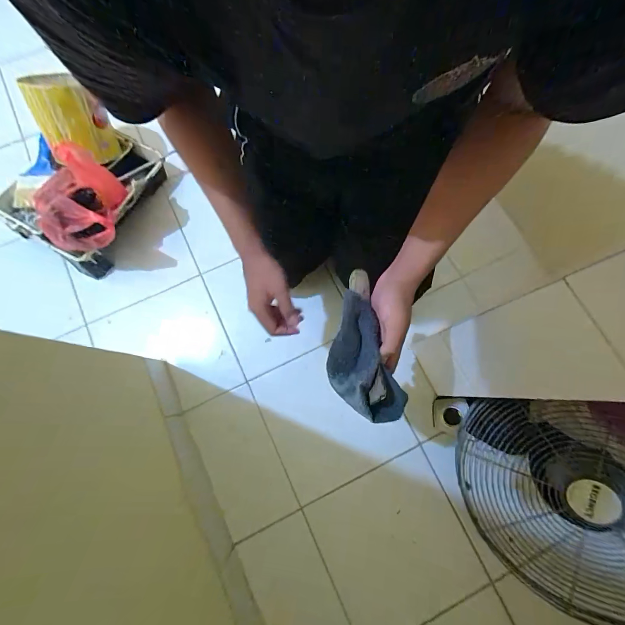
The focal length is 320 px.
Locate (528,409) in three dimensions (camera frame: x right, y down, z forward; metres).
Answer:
(0.440, 0.198, 0.644)

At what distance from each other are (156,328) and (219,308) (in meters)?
0.158

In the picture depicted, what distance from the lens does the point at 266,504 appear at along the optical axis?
70.0cm

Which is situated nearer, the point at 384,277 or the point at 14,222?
the point at 384,277

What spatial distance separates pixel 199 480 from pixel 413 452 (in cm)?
49.4

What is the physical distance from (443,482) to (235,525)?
463mm

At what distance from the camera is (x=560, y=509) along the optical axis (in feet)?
1.896

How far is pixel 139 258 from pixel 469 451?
0.933 metres

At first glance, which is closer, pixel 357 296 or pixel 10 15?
pixel 357 296

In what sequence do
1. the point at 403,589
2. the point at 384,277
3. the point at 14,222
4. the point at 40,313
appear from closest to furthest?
the point at 384,277 → the point at 403,589 → the point at 14,222 → the point at 40,313

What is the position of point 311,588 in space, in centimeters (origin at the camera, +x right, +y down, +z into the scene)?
(-0.2, 65.0, 74.4)

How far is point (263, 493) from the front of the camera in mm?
713

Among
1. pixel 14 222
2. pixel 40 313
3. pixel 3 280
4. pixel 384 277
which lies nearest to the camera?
pixel 384 277

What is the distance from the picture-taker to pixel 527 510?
2.013ft

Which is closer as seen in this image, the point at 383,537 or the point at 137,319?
the point at 383,537

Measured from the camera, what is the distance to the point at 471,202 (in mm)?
385

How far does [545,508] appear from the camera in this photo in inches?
23.41

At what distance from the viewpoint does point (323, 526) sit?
690 millimetres

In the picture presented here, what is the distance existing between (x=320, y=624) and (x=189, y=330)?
28.67 inches

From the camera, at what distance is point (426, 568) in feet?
2.157

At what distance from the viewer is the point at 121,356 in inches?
25.78

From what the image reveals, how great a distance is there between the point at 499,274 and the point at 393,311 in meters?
0.529

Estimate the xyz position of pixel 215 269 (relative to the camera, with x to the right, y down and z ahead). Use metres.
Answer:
(-0.254, -0.112, 0.827)
